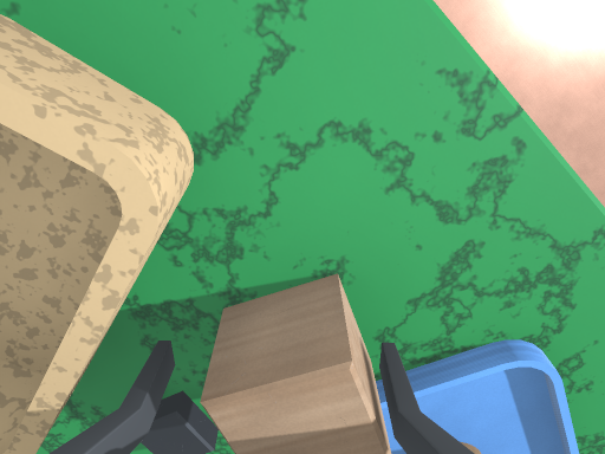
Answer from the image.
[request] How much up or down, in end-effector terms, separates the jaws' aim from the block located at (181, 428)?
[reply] Down 1.5 in.
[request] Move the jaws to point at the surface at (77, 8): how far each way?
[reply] Left 1.9 in / up 4.1 in.
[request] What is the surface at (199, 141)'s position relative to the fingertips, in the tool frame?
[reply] Left 0.8 in / up 2.8 in / forward 0.4 in.
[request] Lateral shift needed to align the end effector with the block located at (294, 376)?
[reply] Right 0.3 in.
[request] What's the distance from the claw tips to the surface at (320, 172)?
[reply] 2.5 in.
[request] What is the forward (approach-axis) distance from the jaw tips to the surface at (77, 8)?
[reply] 0.3 in.
